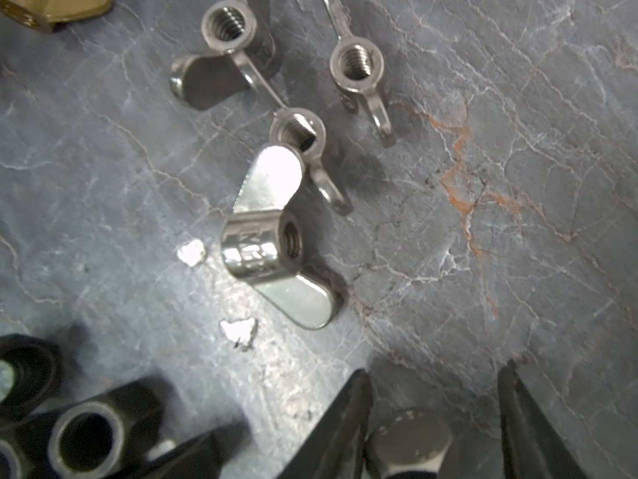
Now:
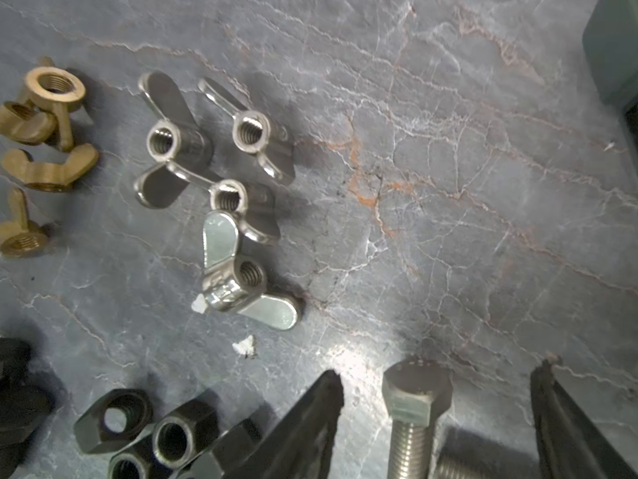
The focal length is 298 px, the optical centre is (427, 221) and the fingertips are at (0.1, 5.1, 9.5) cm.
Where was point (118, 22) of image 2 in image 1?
out of view
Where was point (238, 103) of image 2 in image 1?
[345, 24]
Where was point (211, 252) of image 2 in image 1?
[253, 194]
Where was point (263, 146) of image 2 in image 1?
[367, 89]
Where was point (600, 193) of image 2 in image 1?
out of view
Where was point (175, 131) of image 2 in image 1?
[250, 20]
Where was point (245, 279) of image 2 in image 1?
[286, 245]
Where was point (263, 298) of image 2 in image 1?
[298, 279]
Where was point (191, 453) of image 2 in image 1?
[112, 467]
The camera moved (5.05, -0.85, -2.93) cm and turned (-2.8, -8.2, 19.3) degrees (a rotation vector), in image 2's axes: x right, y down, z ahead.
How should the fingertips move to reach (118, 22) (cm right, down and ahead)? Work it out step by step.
Same point in image 1: out of view, so can't triangulate
Depth ≈ 16.0 cm
Right of the camera ≈ -16.7 cm
Down from the camera ≈ -10.0 cm
Offset = (right, down, depth) - fingertips = (-16.7, -10.0, 16.0) - (0.1, 5.1, 9.5) = (-16.8, -15.1, 6.5) cm
Between the fingers? no
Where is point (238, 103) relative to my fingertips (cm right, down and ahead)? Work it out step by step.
Same point in image 1: (345, 24)
Lens distortion: small
With the camera's turn undone = (345, 24) rotated by (2.8, 8.2, -19.3) degrees = (326, 43)
Shift in x = 326 - 238 = 88 px
Pixels from centre = 326 - 427 = -101 px
Depth = (focal length × move right - pixels from centre × move ahead) / shift = (298 × 5.05 - (-101) × (-2.93)) / 88 = (1504.9 - 295.93) / 88 = 1208.97 / 88 = 13.7 cm
Right of the camera ≈ -8.7 cm
Down from the camera ≈ -5.0 cm
Offset = (right, down, depth) - fingertips = (-8.7, -5.0, 13.7) - (0.1, 5.1, 9.5) = (-8.8, -10.1, 4.2) cm
Between the fingers? no
